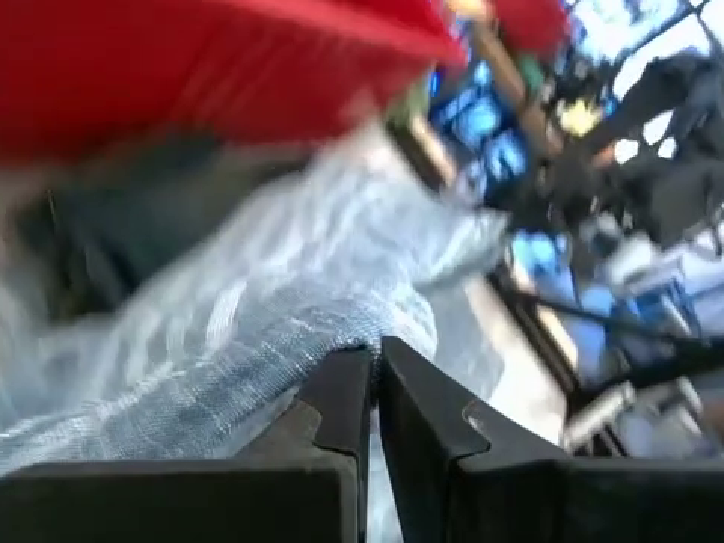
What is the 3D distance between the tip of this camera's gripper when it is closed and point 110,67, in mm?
269

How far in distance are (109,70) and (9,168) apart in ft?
0.395

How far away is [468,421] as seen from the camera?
0.068 meters

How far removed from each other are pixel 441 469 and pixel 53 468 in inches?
1.75

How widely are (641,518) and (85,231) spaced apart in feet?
0.951

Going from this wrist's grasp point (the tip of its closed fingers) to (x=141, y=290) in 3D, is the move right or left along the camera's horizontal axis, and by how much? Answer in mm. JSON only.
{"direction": "left", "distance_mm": 132}

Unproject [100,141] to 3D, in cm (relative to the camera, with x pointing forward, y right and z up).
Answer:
(35.2, -19.6, 9.8)

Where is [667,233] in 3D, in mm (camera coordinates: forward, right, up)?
(514, 308, 39)

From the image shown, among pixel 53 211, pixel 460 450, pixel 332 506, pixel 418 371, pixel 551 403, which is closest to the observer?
pixel 332 506

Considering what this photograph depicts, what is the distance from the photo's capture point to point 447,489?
61mm

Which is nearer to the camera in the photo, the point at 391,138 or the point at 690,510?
the point at 690,510

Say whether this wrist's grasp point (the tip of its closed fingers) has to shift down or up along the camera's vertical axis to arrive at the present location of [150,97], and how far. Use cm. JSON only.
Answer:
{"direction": "up", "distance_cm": 14.1}

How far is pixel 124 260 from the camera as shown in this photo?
0.272 m

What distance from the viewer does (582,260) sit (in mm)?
567

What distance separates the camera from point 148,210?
0.980 feet

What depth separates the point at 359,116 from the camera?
1.883 ft

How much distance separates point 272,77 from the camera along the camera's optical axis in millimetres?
386

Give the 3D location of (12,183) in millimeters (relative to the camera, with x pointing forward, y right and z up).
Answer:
(332, -252, 64)

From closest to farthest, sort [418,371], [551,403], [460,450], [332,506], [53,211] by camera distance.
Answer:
[332,506] < [460,450] < [418,371] < [53,211] < [551,403]

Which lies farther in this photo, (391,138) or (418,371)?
(391,138)

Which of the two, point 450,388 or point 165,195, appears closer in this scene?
point 450,388

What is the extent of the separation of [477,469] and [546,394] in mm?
881

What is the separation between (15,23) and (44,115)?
85 millimetres

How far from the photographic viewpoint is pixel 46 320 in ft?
0.945

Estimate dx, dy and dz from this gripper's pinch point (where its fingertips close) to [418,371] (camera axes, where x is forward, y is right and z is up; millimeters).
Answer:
(-24, 8, 3)

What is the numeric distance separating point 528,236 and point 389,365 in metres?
0.554

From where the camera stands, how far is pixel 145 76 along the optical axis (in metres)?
0.305
